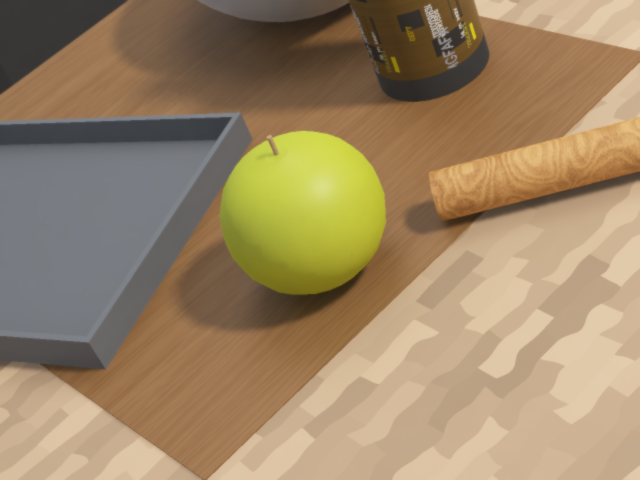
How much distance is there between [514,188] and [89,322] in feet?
0.75

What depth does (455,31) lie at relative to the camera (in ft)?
2.28

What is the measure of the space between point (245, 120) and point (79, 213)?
0.370 ft

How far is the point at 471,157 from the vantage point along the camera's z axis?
2.179ft

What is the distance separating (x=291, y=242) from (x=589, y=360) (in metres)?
0.14

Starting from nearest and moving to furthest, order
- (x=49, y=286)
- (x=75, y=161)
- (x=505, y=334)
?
(x=505, y=334) → (x=49, y=286) → (x=75, y=161)

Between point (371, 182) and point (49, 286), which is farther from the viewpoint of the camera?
point (49, 286)

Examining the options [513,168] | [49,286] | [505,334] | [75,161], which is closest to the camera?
[505,334]

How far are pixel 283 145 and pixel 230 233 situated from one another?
4.8cm

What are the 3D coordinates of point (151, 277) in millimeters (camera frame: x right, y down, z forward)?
(-88, 20, 665)

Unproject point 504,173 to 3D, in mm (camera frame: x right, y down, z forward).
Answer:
(88, -32, 608)

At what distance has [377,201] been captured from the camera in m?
0.60

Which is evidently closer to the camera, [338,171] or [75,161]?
[338,171]

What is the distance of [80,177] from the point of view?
2.537 ft

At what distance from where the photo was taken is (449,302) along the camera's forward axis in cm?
58.9

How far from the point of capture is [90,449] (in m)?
0.59

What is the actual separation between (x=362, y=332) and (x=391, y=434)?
0.07 m

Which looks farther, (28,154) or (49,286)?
(28,154)

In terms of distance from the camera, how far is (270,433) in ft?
1.85

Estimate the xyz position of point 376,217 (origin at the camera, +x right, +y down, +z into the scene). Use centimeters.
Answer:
(2.6, -1.0, 59.4)

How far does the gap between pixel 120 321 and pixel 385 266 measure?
137 mm

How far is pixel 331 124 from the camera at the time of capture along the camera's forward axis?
28.79 inches

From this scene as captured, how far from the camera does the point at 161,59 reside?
2.819ft
